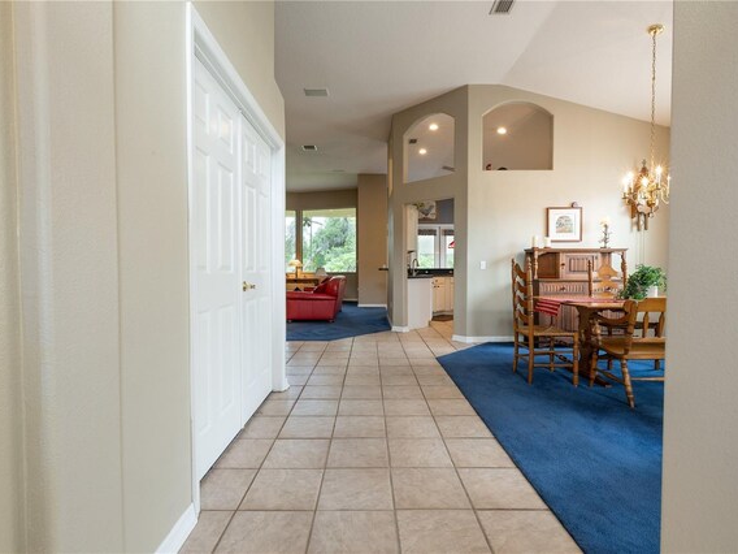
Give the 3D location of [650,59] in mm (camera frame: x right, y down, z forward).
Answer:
(3332, -2576, 4320)

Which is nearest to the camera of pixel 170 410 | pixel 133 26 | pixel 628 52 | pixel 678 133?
pixel 678 133

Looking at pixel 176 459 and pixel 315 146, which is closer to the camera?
pixel 176 459

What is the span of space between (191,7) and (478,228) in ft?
15.1

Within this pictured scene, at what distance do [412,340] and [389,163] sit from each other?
3642 mm

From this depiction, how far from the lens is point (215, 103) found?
202 centimetres

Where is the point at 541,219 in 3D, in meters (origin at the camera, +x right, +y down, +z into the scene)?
(2.60, -0.87, 5.50)

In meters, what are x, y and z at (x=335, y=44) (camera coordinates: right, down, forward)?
(-0.38, -2.65, 4.16)

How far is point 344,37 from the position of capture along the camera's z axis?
4.02 m

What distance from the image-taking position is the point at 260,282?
2.86m

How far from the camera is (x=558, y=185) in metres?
5.51

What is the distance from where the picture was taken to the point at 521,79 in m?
5.10

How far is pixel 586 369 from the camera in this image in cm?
373

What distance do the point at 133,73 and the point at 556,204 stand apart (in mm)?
5650

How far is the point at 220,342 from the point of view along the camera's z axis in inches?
81.9

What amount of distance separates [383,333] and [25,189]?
18.8ft

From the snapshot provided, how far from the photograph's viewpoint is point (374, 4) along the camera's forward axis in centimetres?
351

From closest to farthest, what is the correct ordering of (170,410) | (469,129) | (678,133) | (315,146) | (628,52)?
(678,133)
(170,410)
(628,52)
(469,129)
(315,146)

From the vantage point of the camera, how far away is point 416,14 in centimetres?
367

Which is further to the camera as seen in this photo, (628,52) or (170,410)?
(628,52)

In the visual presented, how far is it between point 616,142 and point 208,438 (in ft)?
21.7

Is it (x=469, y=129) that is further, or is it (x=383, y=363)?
(x=469, y=129)

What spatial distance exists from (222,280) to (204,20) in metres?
1.29
